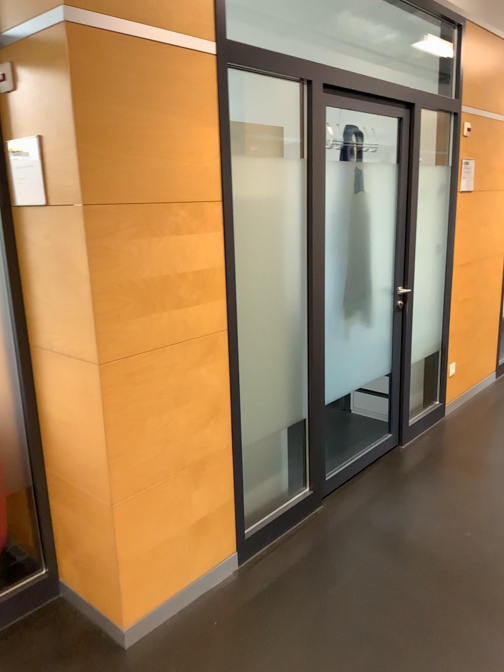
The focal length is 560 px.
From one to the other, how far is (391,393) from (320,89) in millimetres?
1850

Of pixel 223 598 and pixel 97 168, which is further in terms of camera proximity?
pixel 223 598

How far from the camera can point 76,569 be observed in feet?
7.06

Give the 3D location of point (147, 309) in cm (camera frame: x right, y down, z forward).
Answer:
(-36, -6, 191)

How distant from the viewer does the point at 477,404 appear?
14.0 ft

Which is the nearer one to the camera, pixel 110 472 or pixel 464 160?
pixel 110 472

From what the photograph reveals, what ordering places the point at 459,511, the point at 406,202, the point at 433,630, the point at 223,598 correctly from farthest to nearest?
the point at 406,202 > the point at 459,511 > the point at 223,598 > the point at 433,630

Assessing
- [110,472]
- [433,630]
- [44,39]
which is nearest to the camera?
[44,39]

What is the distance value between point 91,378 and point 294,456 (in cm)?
184

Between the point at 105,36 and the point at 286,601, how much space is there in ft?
6.97

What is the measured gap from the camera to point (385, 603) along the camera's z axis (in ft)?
7.23

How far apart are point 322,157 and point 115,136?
53.7 inches

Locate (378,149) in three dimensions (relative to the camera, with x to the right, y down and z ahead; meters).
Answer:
(0.98, -1.39, 4.32)

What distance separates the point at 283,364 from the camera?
8.57 feet

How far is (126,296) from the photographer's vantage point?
184 centimetres

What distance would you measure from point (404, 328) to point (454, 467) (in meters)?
0.87

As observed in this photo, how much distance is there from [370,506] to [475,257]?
1987mm

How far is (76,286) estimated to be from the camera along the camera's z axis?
1.85 m

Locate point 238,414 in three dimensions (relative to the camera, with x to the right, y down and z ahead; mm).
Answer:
(-53, 377, 2443)

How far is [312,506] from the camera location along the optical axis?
2.90 meters

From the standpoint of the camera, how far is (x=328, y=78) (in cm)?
254

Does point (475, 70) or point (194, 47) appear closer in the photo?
point (194, 47)

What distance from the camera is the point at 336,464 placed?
3.29m
